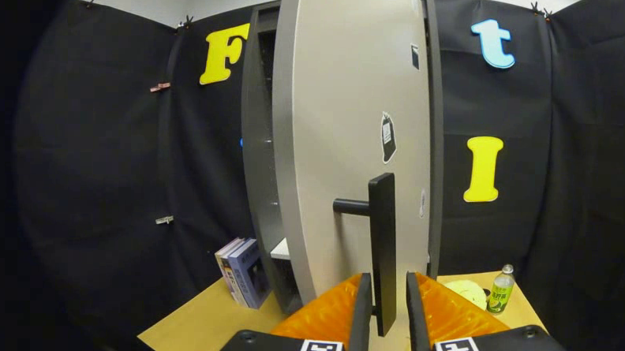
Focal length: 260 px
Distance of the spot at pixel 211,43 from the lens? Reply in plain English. About 107.2 cm from the camera.
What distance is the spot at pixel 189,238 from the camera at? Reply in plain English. About 118.4 cm.
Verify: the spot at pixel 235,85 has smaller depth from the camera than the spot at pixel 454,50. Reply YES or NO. NO
